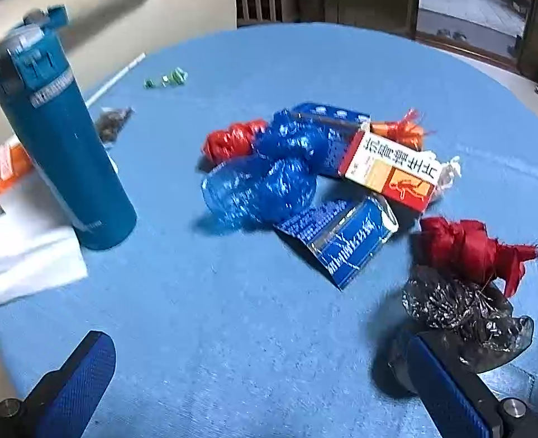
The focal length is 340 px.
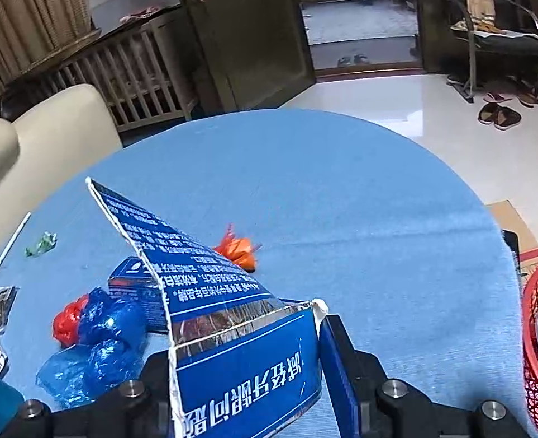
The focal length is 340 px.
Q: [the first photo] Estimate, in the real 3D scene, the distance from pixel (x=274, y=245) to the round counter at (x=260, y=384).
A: The distance separating pixel (x=274, y=245) and the round counter at (x=260, y=384) is roughly 4.9 inches.
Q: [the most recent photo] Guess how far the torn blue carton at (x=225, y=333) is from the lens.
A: The image puts the torn blue carton at (x=225, y=333) at a depth of 3.5 inches.
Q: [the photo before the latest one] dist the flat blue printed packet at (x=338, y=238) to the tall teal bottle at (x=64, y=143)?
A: The straight-line distance between the flat blue printed packet at (x=338, y=238) and the tall teal bottle at (x=64, y=143) is 9.3 inches.
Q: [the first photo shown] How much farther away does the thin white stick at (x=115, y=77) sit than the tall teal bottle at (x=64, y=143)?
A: The extra depth of the thin white stick at (x=115, y=77) over the tall teal bottle at (x=64, y=143) is 14.8 inches.
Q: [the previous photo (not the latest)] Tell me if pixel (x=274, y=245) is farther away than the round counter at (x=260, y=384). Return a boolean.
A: True
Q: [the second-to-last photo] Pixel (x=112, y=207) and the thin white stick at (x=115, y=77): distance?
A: The distance from pixel (x=112, y=207) to the thin white stick at (x=115, y=77) is 17.7 inches.
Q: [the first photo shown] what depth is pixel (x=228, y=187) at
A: The image puts pixel (x=228, y=187) at a depth of 11.6 inches.
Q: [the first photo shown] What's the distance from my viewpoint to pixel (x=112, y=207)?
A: Measured from the camera, pixel (x=112, y=207) is 11.7 inches away.
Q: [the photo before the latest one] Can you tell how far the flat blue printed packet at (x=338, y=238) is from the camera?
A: The range from the camera to the flat blue printed packet at (x=338, y=238) is 11.0 inches.
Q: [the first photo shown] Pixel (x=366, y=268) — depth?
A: Pixel (x=366, y=268) has a depth from the camera of 11.2 inches.
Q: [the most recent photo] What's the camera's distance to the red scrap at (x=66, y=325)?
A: The distance from the camera to the red scrap at (x=66, y=325) is 12.4 inches.
